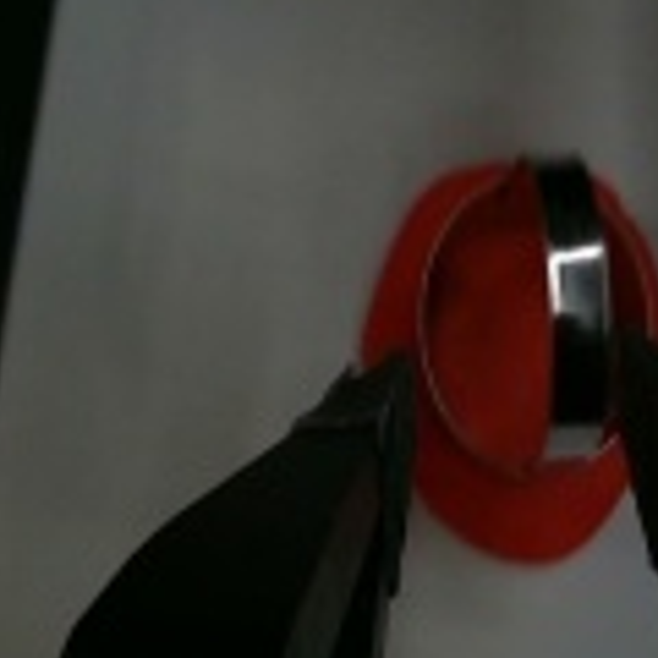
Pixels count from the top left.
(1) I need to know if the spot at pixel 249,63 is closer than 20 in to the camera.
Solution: yes
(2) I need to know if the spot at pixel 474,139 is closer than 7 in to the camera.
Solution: no
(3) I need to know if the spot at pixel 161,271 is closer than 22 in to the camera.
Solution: yes
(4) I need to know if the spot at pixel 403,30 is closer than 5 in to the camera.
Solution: no
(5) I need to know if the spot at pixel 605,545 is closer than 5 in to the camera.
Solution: no
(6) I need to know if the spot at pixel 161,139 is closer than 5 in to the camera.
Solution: no
